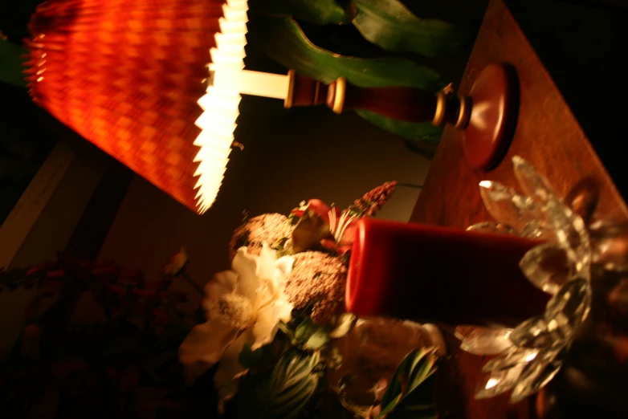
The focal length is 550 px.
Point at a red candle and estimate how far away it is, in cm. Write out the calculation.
Pixel: (439, 274)
Opposite edges: (349, 263), (548, 295)
Apparent span = sqrt((548 - 349)^2 + (295 - 263)^2) = 202 px
Actual span: about 12.4 cm
Distance from the camera = focal length * actual span / apparent span = 550 * 12.4 / 202 = 33.8 cm
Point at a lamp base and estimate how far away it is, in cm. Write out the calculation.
Pixel: (491, 115)
Opposite edges: (481, 168), (501, 63)
Apparent span = sqrt((501 - 481)^2 + (168 - 63)^2) = 107 px
Actual span: about 8.9 cm
Distance from the camera = focal length * actual span / apparent span = 550 * 8.9 / 107 = 45.7 cm
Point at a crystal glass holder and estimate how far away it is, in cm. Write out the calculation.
Pixel: (545, 274)
Opposite edges: (521, 399), (550, 185)
Apparent span = sqrt((550 - 521)^2 + (399 - 185)^2) = 216 px
Actual span: about 13.0 cm
Distance from the camera = focal length * actual span / apparent span = 550 * 13.0 / 216 = 33.1 cm
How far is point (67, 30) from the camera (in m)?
0.441
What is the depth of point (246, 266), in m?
0.527
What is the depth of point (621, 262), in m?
0.322
